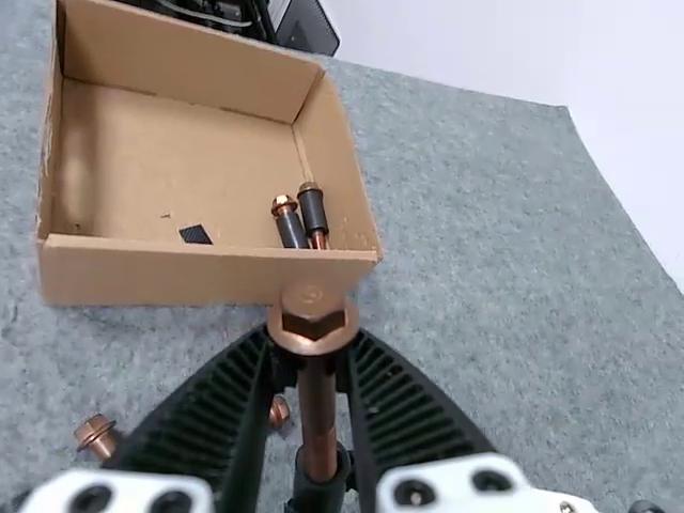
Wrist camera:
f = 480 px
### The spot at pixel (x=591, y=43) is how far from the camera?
586 mm.

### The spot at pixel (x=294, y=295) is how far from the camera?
118 mm.

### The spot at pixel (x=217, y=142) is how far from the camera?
370 mm.

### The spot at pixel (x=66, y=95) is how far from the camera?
335 mm.

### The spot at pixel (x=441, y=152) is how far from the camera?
506 mm.

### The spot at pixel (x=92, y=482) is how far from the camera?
74 mm.

